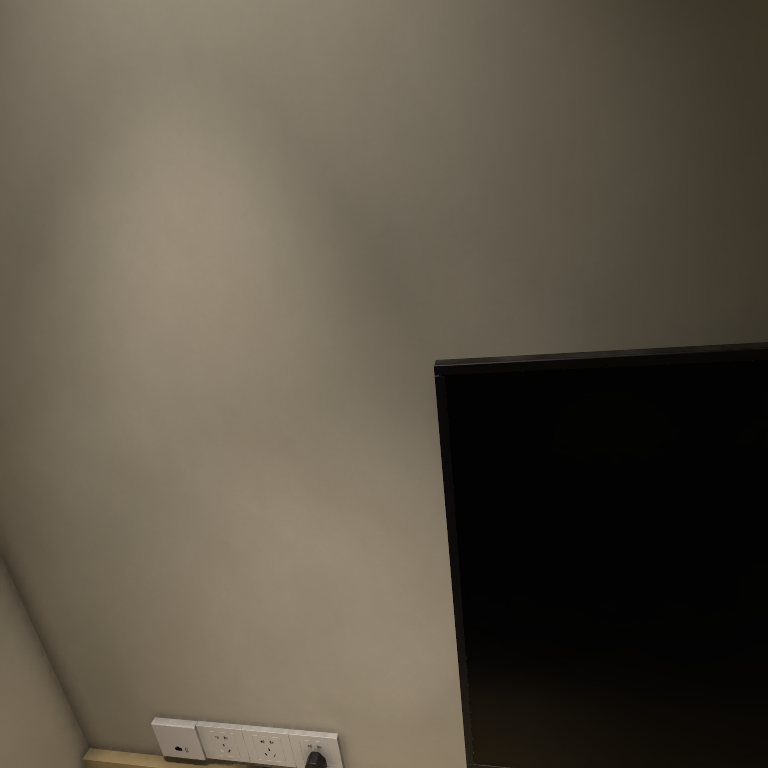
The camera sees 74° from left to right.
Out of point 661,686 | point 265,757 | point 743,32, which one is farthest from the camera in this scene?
point 265,757

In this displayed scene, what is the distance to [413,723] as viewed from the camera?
822 mm

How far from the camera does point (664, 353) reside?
43.6 centimetres

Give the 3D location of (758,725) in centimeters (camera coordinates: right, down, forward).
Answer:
(41.4, 37.7, 56.5)

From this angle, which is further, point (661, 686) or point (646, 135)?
point (661, 686)

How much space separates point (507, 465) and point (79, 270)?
21.84 inches

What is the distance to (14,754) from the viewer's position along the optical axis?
2.778 feet

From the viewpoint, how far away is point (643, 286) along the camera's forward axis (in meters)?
0.527

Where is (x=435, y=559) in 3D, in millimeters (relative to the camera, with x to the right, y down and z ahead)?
(70, 239, 697)

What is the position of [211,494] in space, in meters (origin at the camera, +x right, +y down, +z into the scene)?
(-0.243, 0.156, 0.720)

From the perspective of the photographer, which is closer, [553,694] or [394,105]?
[394,105]

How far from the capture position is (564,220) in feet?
1.695

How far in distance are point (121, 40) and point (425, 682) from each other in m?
0.914

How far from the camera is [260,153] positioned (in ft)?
1.776

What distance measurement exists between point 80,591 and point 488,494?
72.2 cm

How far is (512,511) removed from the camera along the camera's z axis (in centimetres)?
51.7

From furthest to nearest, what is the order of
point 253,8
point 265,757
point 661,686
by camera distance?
point 265,757 → point 661,686 → point 253,8

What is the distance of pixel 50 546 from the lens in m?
0.812

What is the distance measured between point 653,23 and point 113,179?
564 mm

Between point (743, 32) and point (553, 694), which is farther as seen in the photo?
point (553, 694)

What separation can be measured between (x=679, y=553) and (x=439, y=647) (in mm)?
394

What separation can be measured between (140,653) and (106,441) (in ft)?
1.344

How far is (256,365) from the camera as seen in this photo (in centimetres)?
63.4
